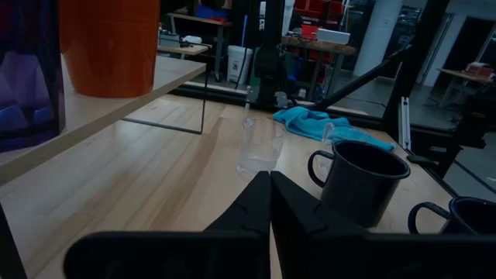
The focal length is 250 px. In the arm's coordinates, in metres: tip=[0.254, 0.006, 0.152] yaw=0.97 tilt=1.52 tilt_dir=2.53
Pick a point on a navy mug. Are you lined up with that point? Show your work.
Navy mug: at (358, 180)
Going straight down, the gripper lands: below the image
Gap right in the image ≈ 0.143 m
Gap up in the image ≈ 0.178 m
Image right, in the arm's axes = (cos(yaw), sin(yaw)) = (cos(0.97), sin(0.97)) = (0.565, 0.825)
Image up, in the arm's axes = (-sin(yaw), cos(yaw)) = (-0.825, 0.565)
Move = gap right × image right + gap up × image up = 0.143 × (0.565, 0.825) + 0.178 × (-0.825, 0.565) = (-0.066, 0.219) m
Target = tip + move = (0.254, 0.006) + (-0.066, 0.219) = (0.188, 0.225) m
Distance to move = √((-0.066)² + 0.219²) = 0.229 m
Lined up (within 0.02 m)? 0.229 ≥ 0.02, so no
